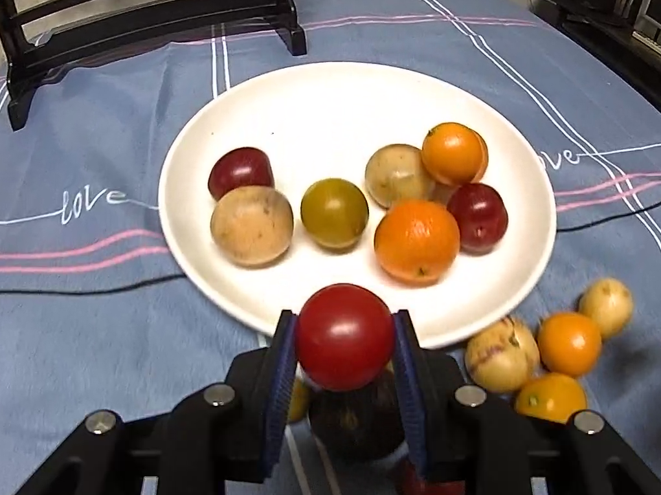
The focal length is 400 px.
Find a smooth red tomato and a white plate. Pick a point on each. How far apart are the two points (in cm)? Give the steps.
Smooth red tomato: at (344, 336), depth ≈ 10.2 cm
White plate: at (316, 99), depth ≈ 32.2 cm
Difference across the image ≈ 13.2 cm
Depth difference = 32.2 - 10.2 = 22.0 cm
Straight-line distance = √(difference across the image² + depth difference²) = √(13.2² + 22.0²) = 25.7 cm
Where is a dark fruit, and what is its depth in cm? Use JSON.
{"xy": [356, 422], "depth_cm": 15.0}
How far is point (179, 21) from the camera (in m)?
0.401
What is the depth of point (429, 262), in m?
0.198
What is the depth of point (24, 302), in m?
0.191
